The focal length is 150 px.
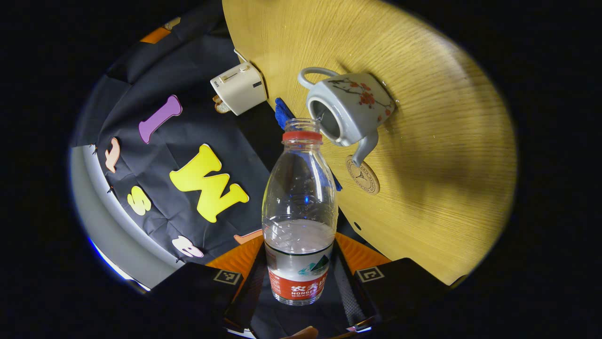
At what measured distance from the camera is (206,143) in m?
0.561

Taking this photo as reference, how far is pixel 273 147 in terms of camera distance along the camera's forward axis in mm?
615

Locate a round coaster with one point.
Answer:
[362,168]

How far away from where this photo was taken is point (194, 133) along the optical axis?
1.756 ft

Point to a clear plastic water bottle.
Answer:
(299, 207)

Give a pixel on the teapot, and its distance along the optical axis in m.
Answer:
[351, 107], 0.109 m

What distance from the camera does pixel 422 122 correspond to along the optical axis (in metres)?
0.114

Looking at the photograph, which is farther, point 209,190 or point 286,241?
point 209,190

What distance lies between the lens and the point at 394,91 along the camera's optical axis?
11.9 cm

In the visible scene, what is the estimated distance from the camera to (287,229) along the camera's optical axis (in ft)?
0.291

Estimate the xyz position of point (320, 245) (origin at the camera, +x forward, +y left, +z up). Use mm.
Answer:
(91, -14, -58)

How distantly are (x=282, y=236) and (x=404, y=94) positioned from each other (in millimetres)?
189

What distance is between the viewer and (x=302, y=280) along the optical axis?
0.087 m

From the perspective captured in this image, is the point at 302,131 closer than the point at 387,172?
Yes

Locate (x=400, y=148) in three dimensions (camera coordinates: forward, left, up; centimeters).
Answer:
(17.3, -14.1, 3.7)

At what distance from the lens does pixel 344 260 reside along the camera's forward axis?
0.268ft

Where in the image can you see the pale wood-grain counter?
(437, 155)

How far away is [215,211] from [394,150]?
755mm

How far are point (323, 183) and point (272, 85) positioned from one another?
53.3 cm

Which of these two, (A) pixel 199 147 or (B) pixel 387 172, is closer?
(B) pixel 387 172

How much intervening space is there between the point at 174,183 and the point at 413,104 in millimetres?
906
